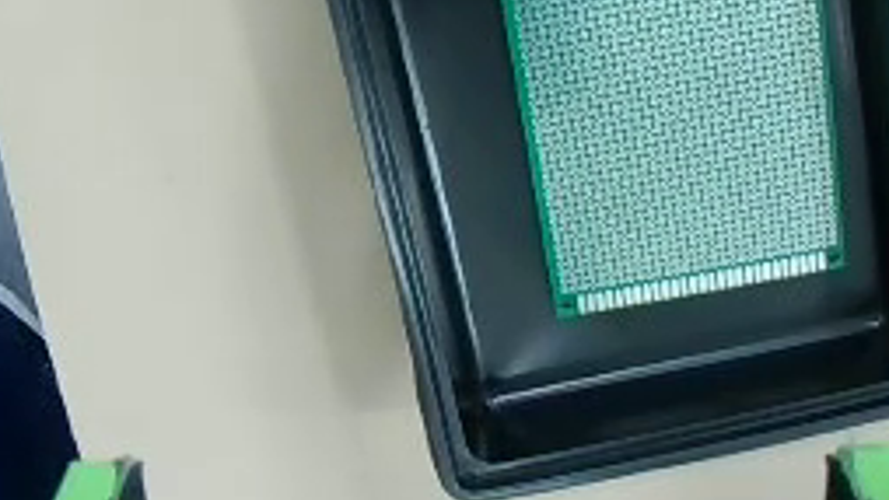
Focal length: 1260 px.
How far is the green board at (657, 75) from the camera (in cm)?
31.9
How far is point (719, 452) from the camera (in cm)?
31.5
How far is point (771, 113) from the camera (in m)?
0.316
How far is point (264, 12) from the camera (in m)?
0.308
